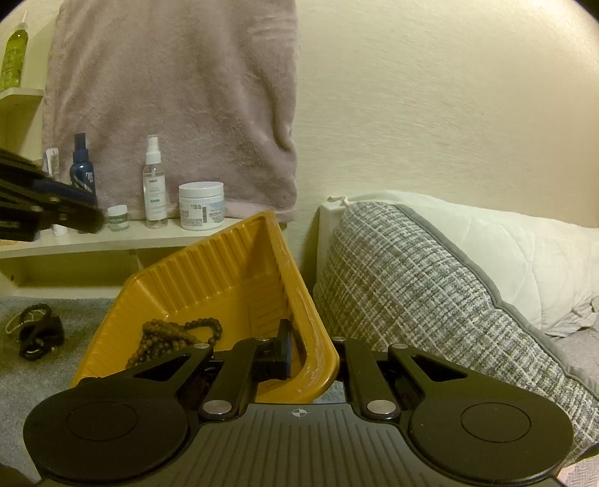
Judge whether pixel (x=397, y=83) lies more than 82 centimetres away from the camera. -> No.
camera to pixel (x=111, y=113) distance pls -> Roughly 30.0 centimetres.
How far into the scene is pixel (x=432, y=206), counting from the camera? -> Roughly 37.5 centimetres.
Distance of pixel (x=110, y=209) from the lens? -> Roughly 33.0 centimetres.
What is the distance between the camera and pixel (x=434, y=179)? -> Roughly 50.6 centimetres.
Depth of pixel (x=245, y=221) from the viewer? -> Roughly 32.0 centimetres.
what depth is pixel (x=443, y=114) at -> Roughly 45.3 centimetres.
